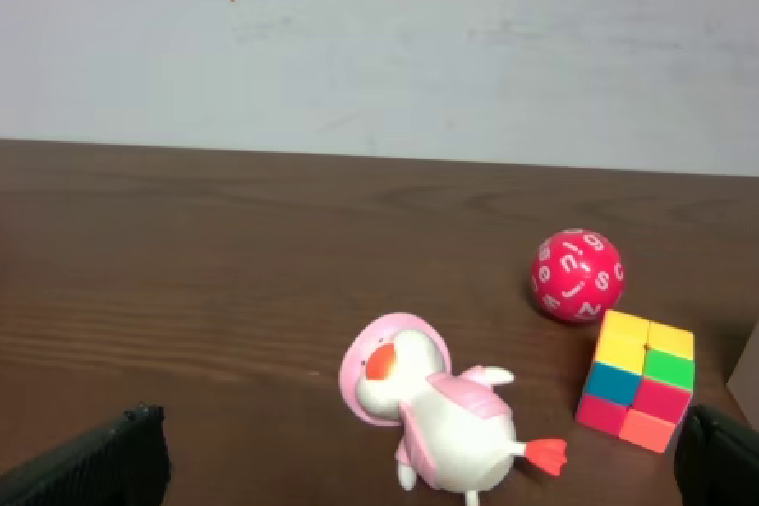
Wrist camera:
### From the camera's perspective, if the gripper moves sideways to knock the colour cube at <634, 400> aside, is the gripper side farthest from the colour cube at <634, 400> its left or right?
Left

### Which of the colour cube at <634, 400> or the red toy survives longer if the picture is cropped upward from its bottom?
The red toy

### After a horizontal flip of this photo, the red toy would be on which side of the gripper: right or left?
Left

